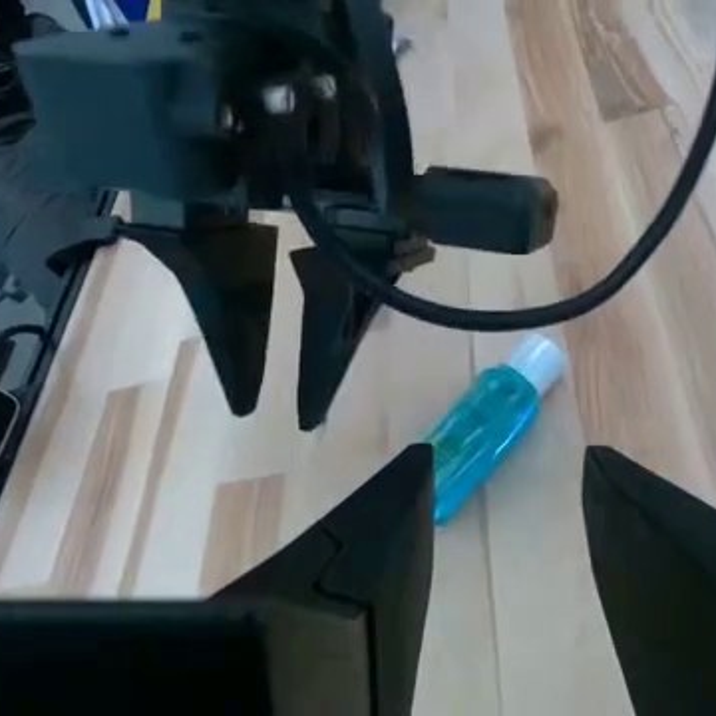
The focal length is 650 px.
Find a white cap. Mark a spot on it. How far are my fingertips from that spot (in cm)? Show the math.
Where the fingertips would meet: at (509, 468), depth: about 10.9 cm
White cap: at (537, 358), depth: about 27.7 cm
Forward = object depth - fingertip depth = 27.7 - 10.9 = 16.8 cm
Right of the fingertips: about 2.8 cm
Down from the fingertips: about -1.9 cm
Total distance = sqrt(forward^2 + right^2 + down^2) = sqrt(16.8^2 + 2.8^2 + (-1.9)^2) = 17.1 cm
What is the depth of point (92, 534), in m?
0.317
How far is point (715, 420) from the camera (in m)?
0.253
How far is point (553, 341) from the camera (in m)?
0.297
